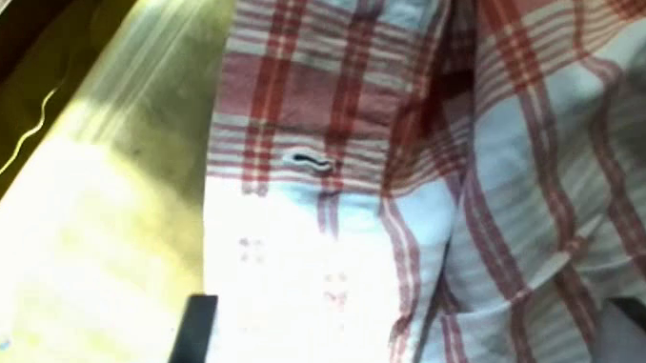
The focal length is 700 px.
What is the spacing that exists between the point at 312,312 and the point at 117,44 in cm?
11.0

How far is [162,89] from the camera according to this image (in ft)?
0.753

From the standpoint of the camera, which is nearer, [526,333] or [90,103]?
[90,103]

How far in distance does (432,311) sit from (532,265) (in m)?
0.037

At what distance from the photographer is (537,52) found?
0.745 ft

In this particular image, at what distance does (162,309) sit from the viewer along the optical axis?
0.230 meters

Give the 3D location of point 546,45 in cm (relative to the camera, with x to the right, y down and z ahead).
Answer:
(6.9, -4.2, 22.7)

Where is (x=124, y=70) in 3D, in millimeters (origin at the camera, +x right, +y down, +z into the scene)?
(-65, -36, 229)

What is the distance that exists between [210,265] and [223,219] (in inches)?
0.61

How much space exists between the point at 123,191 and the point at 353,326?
0.089 meters

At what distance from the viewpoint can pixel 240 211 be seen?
22.6 cm

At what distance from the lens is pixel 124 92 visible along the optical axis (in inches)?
8.95

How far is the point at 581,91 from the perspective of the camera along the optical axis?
0.228m

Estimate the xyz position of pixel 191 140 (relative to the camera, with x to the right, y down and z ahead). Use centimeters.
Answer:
(-4.4, -1.4, 23.3)

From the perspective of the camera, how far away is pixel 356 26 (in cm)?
23.4

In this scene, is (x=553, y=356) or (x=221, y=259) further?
(x=553, y=356)

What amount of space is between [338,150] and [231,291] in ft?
0.194

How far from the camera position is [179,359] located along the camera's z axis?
0.404 feet

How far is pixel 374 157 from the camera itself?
0.243 m

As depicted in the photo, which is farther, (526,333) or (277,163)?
(526,333)
